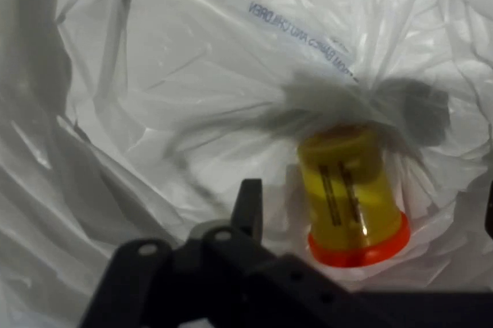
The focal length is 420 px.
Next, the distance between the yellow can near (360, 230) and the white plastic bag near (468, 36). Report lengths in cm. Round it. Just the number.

10

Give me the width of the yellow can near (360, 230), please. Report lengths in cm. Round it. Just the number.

4

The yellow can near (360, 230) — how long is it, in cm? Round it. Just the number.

7

